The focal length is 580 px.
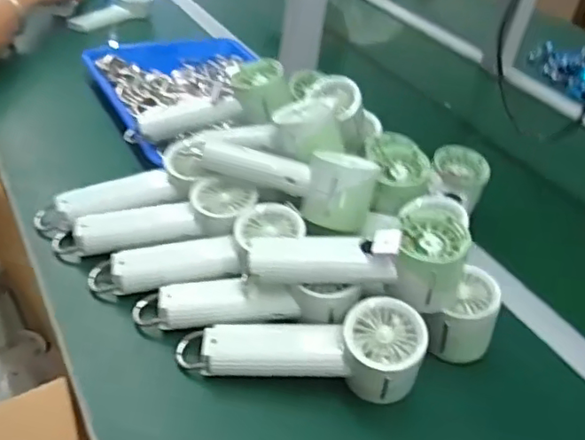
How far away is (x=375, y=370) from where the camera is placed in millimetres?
440

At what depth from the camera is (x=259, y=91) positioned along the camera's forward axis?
0.654 meters

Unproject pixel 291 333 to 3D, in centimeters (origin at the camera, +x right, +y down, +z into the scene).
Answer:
(-0.1, 9.4, 48.3)

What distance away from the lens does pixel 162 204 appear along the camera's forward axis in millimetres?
581

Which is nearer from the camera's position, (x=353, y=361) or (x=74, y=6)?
(x=353, y=361)

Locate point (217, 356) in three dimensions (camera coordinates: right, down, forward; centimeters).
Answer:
(-5.9, 10.7, 45.7)

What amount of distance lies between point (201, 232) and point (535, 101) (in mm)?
761

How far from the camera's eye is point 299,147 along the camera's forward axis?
0.570 m

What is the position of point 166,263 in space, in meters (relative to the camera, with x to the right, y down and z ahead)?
(-0.114, 0.039, 0.521)

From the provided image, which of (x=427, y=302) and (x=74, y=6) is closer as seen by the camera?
(x=427, y=302)

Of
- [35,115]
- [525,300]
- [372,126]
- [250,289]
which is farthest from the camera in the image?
[35,115]

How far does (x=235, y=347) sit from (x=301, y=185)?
0.163m

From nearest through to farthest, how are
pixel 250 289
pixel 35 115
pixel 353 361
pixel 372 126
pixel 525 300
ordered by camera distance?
pixel 353 361 → pixel 250 289 → pixel 525 300 → pixel 372 126 → pixel 35 115

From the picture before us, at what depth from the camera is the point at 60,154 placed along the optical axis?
100.8 cm

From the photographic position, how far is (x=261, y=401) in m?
0.566

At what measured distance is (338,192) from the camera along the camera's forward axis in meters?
0.526

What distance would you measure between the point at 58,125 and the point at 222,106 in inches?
18.92

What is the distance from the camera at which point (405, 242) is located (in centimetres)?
47.0

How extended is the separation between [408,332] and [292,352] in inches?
3.75

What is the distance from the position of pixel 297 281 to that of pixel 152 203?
188 mm

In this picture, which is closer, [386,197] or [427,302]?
[427,302]

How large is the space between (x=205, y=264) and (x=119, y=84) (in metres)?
0.390

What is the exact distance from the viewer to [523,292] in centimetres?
61.2
